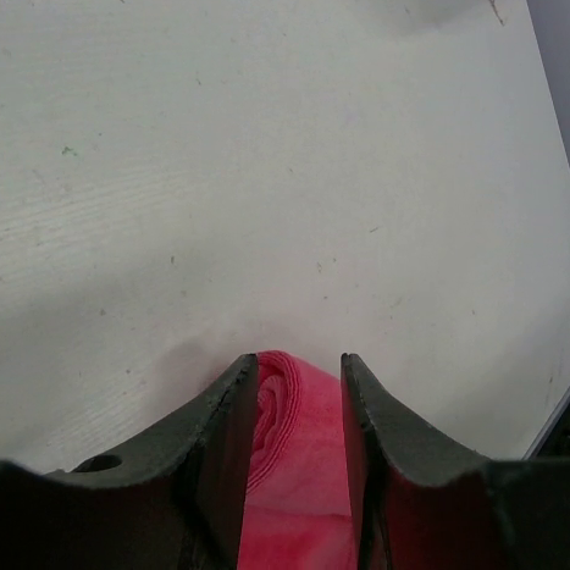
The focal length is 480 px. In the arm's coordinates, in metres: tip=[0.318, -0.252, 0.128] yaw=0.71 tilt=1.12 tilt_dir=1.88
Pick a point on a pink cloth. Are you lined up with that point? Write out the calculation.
Pink cloth: pixel (292, 399)
Where the gripper would land if lowered straight down: (156, 354)
Error right in the picture ≈ 0.038 m
Error up in the picture ≈ -0.020 m
Picture right, in the arm's axes = (cos(yaw), sin(yaw)) = (cos(0.71), sin(0.71)) = (0.758, 0.652)
Picture up, in the arm's axes = (-sin(yaw), cos(yaw)) = (-0.652, 0.758)
Move = error right * picture right + error up * picture up = 0.038 * (0.758, 0.652) + (-0.020) * (-0.652, 0.758) = (0.042, 0.010) m
Goal = tip + move = (0.318, -0.252) + (0.042, 0.010) = (0.360, -0.242) m
Distance to move = sqrt(0.042^2 + 0.010^2) = 0.043 m
Lined up (within 0.02 m)? 0.043 >= 0.02, so no
